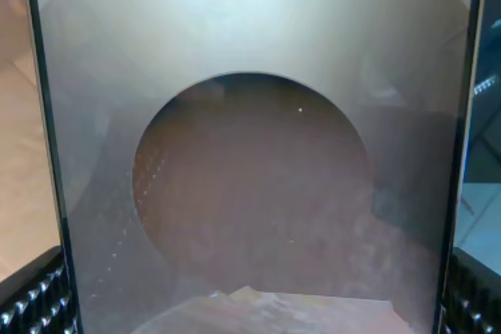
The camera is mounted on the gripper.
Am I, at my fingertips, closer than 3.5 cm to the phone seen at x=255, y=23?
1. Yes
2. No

2. No

